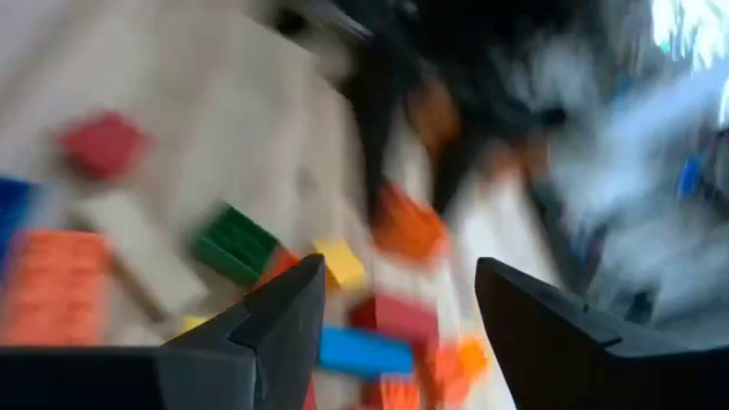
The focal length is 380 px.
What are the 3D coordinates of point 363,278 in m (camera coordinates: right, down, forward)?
(-0.001, 0.054, 0.273)

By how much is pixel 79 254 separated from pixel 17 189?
1.57 inches

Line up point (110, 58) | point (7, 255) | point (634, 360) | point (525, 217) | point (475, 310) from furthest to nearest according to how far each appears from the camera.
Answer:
point (525, 217), point (475, 310), point (110, 58), point (7, 255), point (634, 360)

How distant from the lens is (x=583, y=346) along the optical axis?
0.061 meters

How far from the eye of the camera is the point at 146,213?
224 millimetres

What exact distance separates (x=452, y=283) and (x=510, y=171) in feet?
0.808

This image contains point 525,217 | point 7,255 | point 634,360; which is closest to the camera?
point 634,360

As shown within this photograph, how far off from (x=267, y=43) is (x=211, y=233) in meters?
0.253

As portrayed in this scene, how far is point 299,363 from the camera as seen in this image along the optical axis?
3.12 inches

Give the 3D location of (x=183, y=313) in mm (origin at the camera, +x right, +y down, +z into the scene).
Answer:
(-97, 58, 202)

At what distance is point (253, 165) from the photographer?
29.5 cm

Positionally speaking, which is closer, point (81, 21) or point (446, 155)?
point (446, 155)

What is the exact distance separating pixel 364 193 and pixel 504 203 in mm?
415

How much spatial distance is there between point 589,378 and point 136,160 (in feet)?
0.843

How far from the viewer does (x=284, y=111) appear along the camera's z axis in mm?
353

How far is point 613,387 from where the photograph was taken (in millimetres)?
55

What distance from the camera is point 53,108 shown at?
22.4cm

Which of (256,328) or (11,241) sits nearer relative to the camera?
(256,328)

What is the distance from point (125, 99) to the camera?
25.7cm

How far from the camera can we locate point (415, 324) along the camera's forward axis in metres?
0.265

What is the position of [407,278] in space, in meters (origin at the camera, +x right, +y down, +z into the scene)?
(0.038, 0.065, 0.330)

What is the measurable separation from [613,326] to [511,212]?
1.630ft
